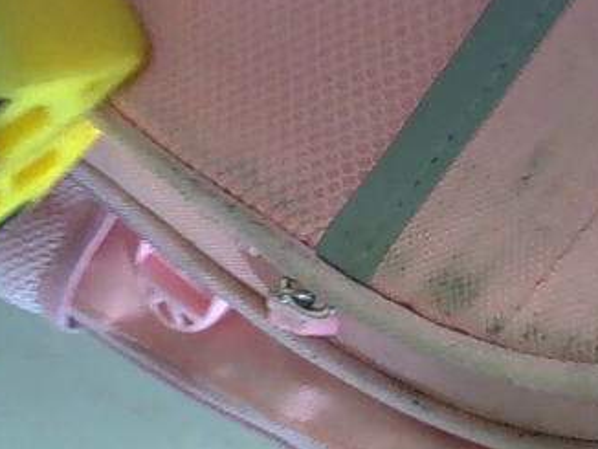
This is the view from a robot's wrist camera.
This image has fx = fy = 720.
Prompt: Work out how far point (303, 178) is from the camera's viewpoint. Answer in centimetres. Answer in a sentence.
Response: Point (303, 178) lies at roughly 11.7 cm from the camera.

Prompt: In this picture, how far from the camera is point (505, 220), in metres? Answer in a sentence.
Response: The camera sees point (505, 220) at a depth of 0.105 m.

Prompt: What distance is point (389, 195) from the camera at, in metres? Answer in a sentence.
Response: The camera sees point (389, 195) at a depth of 0.111 m.

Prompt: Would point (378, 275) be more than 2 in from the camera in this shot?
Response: Yes

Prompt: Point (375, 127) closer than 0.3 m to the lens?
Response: Yes

